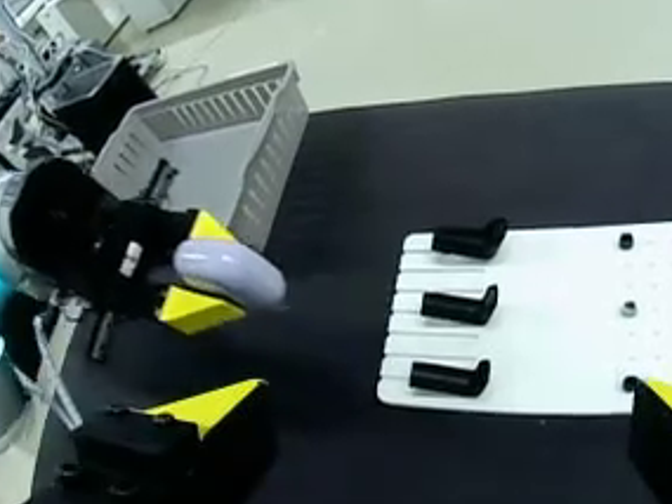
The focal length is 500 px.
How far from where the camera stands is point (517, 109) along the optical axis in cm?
48.6

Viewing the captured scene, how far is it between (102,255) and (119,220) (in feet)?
0.08

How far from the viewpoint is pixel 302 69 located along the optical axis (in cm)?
219.7

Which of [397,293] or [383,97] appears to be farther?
[383,97]

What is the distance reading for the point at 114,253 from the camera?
296 mm

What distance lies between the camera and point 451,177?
48.0cm

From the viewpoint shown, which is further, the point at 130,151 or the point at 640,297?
the point at 130,151

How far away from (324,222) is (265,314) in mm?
114

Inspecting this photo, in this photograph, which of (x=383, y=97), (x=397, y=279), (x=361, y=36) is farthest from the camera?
(x=361, y=36)

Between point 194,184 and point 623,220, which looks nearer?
point 623,220

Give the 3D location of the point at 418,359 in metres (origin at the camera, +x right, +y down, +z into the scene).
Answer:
(0.065, 0.088, 0.398)

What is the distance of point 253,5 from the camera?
2932 mm

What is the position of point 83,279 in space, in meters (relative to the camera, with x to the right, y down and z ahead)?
(-0.163, 0.019, 0.289)

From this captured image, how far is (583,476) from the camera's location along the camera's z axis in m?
0.29

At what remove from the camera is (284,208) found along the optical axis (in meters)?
0.57

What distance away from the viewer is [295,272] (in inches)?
20.16

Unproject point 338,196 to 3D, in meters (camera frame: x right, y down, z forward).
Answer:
(0.002, -0.059, 0.538)

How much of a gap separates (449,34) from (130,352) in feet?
5.84

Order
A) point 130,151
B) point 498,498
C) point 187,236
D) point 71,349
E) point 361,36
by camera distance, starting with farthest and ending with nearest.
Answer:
point 361,36 → point 130,151 → point 71,349 → point 498,498 → point 187,236

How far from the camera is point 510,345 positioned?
0.36 m

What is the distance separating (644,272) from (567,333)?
8.1 centimetres

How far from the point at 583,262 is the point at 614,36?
5.047ft

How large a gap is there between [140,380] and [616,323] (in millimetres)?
500
